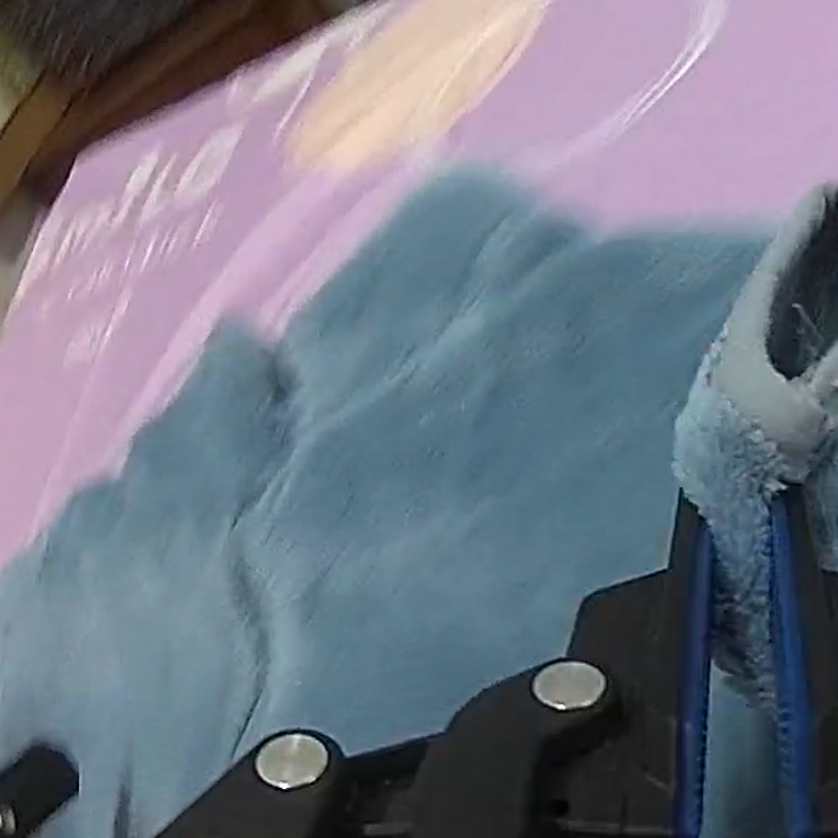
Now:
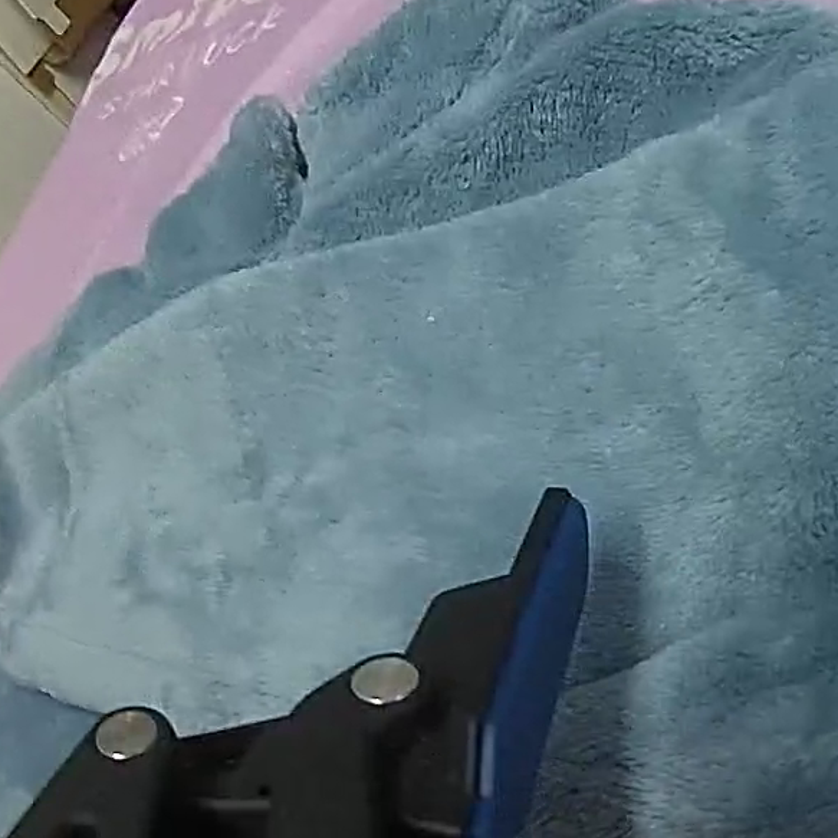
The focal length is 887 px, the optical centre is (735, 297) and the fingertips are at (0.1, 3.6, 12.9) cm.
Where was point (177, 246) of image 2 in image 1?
[167, 463]
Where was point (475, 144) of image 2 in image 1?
[468, 374]
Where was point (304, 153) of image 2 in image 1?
[286, 377]
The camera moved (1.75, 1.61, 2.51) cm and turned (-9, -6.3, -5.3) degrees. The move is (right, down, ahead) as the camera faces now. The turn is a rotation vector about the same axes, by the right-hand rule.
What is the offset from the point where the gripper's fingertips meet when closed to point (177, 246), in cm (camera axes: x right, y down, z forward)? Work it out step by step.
Same point in image 1: (167, 463)
Lens distortion: too large to triangulate
Estimated depth ≈ 25.5 cm
Right of the camera ≈ -18.7 cm
Down from the camera ≈ -1.7 cm
Offset = (right, down, depth) − fingertips = (-18.7, -1.7, 25.5) − (0.1, 3.6, 12.9) = (-18.8, -5.3, 12.6) cm
If I closed now, would that point be between the fingertips? no
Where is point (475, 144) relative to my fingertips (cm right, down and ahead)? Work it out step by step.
Same point in image 1: (468, 374)
Lens distortion: small
With the camera's turn undone = (468, 374) rotated by (9, 6.3, 5.3) degrees = (572, 214)
Shift in x = 572 − 475 = 97 px
Pixels from centre = 572 − 735 = -163 px
Depth = (focal length × move right − pixels from centre × move ahead) ÷ shift = (887 × 1.75 − (-163) × 2.51) ÷ 97 = (1552.25 − (-409.13)) ÷ 97 = 1961.38 ÷ 97 = 20.2 cm
Right of the camera ≈ -6.2 cm
Down from the camera ≈ -3.6 cm
Offset = (right, down, depth) − fingertips = (-6.2, -3.6, 20.2) − (0.1, 3.6, 12.9) = (-6.3, -7.2, 7.3) cm
If I closed now, would that point be between the fingertips? no
